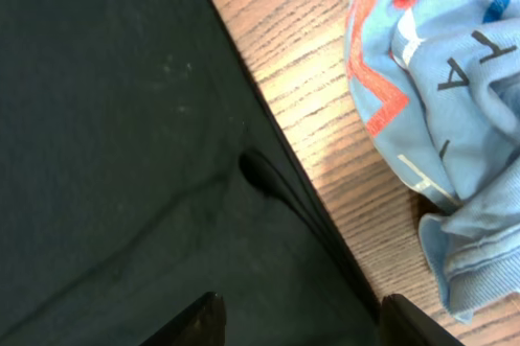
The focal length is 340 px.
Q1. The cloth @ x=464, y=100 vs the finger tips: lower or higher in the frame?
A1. higher

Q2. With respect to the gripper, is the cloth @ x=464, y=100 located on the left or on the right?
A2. right

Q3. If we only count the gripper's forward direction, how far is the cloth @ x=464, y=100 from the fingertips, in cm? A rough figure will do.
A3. 5cm

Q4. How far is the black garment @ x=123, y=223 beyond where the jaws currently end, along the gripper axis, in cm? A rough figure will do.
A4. 12cm

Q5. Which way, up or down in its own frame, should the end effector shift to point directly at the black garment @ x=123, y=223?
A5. down

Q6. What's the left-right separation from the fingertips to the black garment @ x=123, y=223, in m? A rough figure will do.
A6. left 0.11m

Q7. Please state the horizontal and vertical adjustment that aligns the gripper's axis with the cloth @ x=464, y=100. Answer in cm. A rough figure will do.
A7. right 6cm; up 5cm

